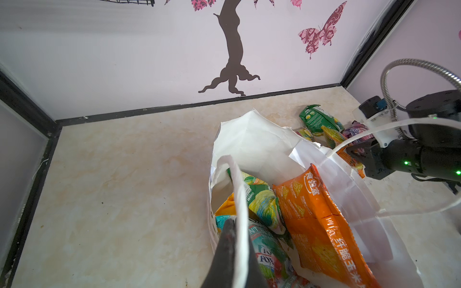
Does the TCP fall short of the orange pouch @ x=312, y=211 after 20 centimetres along its heading? True or false? -> false
Tell me whether the orange pouch @ x=312, y=211 is left or right of the end effector. -> right
